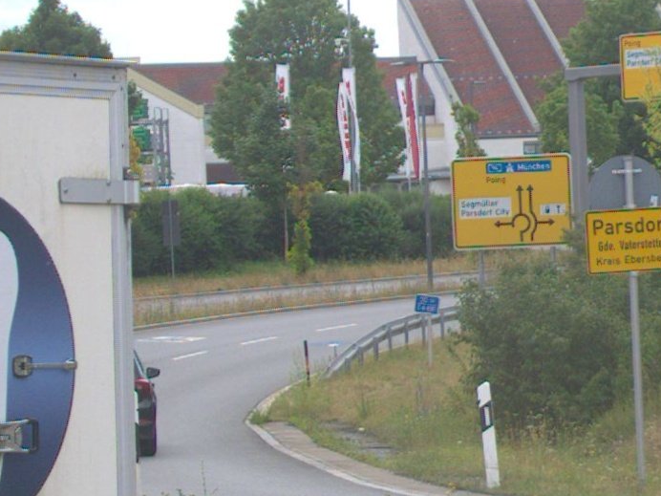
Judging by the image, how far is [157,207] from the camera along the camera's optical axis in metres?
8.30

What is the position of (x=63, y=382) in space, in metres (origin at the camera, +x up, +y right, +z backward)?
(-0.32, -0.64, -7.93)

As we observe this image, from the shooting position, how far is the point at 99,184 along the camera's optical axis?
26.7 ft

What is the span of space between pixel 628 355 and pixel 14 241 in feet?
118

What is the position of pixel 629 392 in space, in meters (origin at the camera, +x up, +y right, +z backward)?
(-1.90, 3.96, -43.22)

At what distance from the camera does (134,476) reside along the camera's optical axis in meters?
8.21

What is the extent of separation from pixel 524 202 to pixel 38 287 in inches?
2525

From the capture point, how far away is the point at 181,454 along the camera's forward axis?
8.40m

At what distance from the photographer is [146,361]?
8257 millimetres

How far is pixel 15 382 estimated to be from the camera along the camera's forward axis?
26.0 ft

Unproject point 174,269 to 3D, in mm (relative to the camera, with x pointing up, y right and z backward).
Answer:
(-55, -397, -8361)

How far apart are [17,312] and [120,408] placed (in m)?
0.43

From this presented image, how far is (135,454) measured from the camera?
8214 millimetres

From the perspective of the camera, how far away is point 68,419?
7.99m

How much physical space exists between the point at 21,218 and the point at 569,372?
3592cm

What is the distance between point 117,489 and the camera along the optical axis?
8141 millimetres
